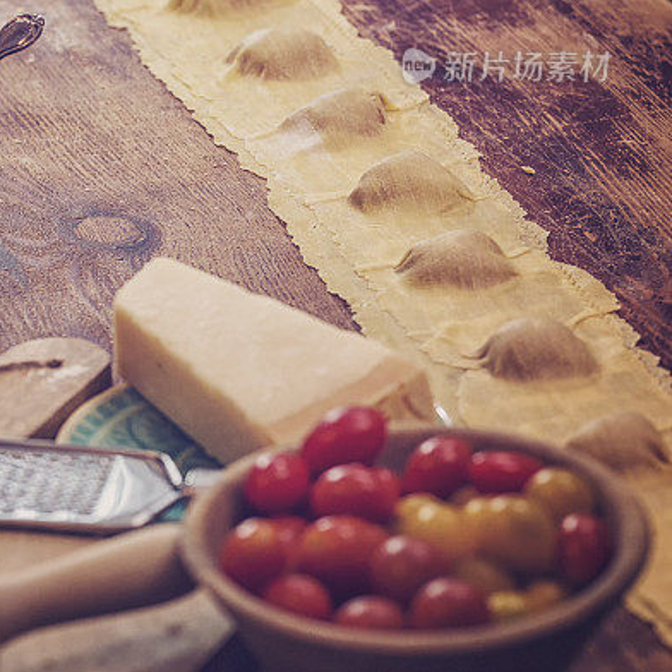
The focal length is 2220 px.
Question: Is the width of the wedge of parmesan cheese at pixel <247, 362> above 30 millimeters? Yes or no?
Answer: yes

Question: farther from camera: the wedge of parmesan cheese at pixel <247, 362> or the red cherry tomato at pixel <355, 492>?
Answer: The wedge of parmesan cheese is the farther one.

